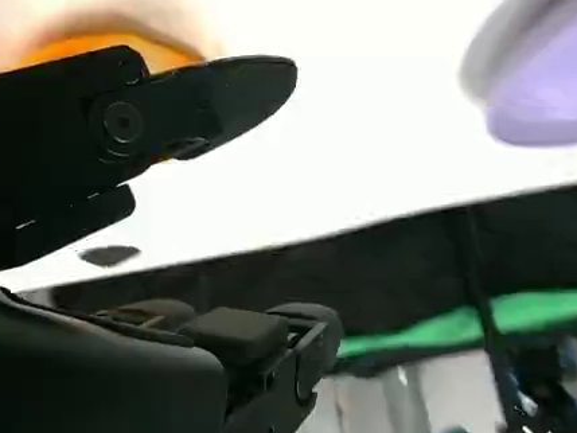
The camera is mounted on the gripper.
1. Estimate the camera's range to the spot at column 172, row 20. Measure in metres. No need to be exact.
around 0.21 m
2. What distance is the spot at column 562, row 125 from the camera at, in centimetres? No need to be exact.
around 36 cm
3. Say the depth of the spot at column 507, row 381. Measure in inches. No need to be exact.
around 32 in
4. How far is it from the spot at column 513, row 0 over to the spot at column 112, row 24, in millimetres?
around 173 mm
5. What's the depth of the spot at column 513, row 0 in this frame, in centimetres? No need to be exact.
around 24 cm
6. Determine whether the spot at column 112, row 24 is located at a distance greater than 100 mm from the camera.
yes
